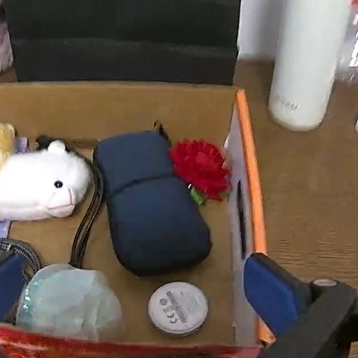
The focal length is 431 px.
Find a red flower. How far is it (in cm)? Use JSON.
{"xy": [202, 169], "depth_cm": 34.2}
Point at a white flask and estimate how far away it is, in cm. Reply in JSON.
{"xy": [310, 19], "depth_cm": 34.8}
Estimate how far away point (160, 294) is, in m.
0.292
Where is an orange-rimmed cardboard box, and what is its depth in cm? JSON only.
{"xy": [251, 170], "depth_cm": 29.1}
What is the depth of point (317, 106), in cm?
40.7
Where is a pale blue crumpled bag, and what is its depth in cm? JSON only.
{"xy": [69, 302], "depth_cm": 23.9}
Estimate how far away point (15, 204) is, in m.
0.326
